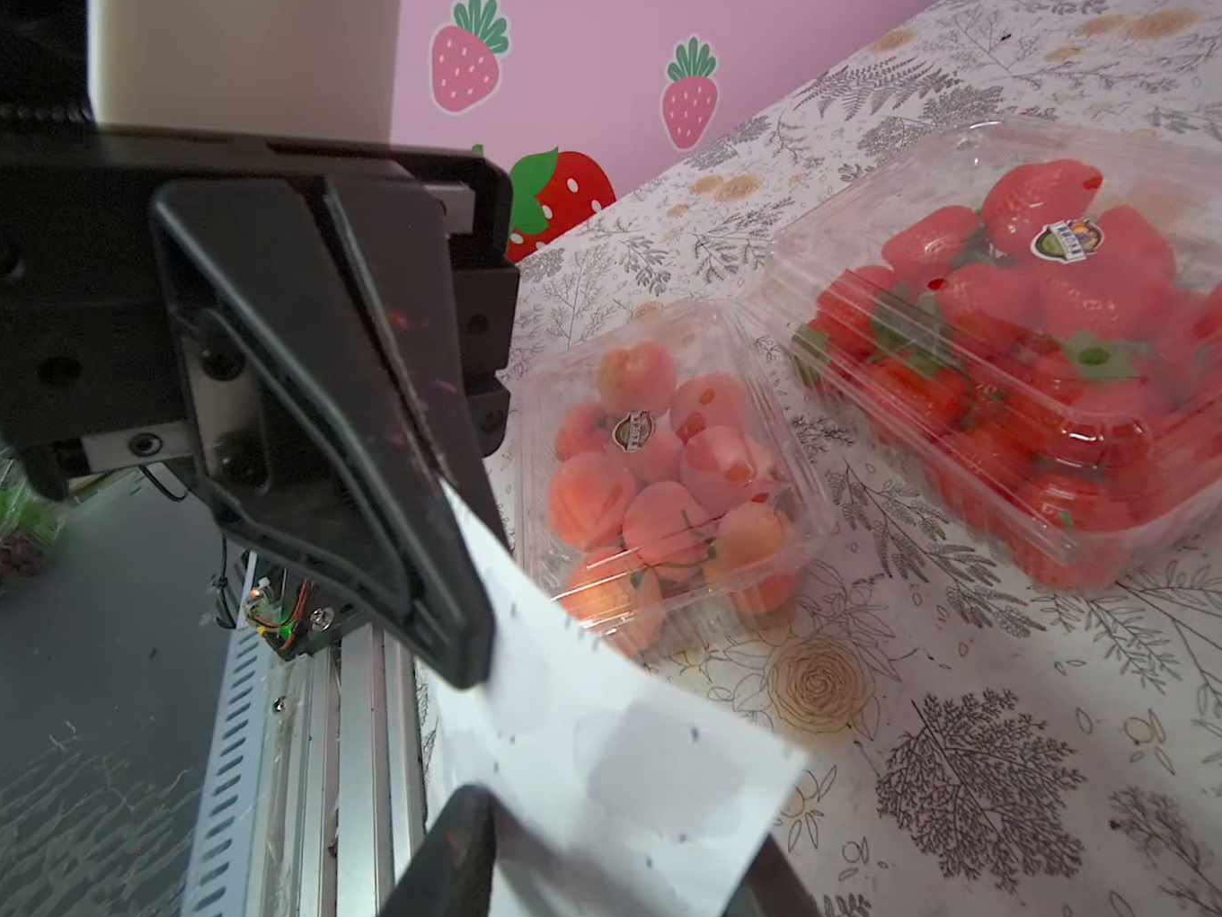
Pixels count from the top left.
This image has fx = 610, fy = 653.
Guess how far the strawberry box at (1101,318) is from the lens. Measure in centimetres.
It's about 22.7 centimeters away.
Planning a pinch grasp on the small fruit sticker at (466,52): how wide is it? Measure in centimetres.
It's about 6.1 centimeters across.
Can you tell how far the small fruit sticker at (466,52) is from the camera? Measure in centimetres.
It's 56.5 centimeters away.
